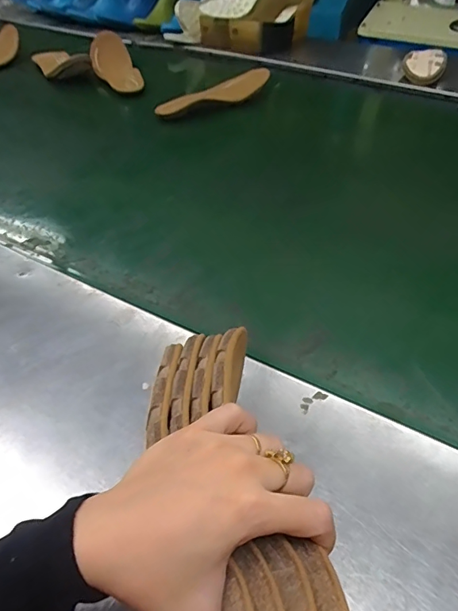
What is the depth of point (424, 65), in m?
0.924
